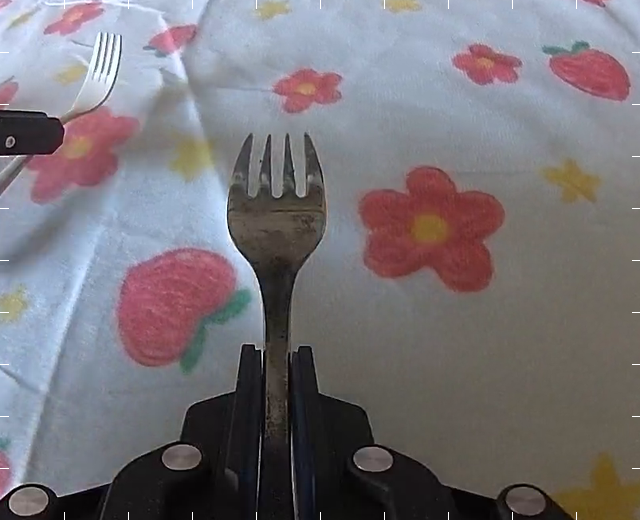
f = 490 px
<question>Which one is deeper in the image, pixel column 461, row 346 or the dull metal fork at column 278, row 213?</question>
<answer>pixel column 461, row 346</answer>
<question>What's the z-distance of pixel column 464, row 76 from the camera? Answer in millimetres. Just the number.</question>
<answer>225</answer>
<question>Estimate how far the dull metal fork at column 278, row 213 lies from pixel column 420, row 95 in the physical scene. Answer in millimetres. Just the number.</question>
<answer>125</answer>
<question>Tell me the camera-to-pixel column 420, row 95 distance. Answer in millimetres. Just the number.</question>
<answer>220</answer>
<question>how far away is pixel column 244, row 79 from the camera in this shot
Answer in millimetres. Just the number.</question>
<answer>242</answer>
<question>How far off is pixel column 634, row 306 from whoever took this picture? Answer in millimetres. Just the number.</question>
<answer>151</answer>
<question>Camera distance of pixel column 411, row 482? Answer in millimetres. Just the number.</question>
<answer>76</answer>
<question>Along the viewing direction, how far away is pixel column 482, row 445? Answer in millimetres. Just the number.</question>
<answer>135</answer>
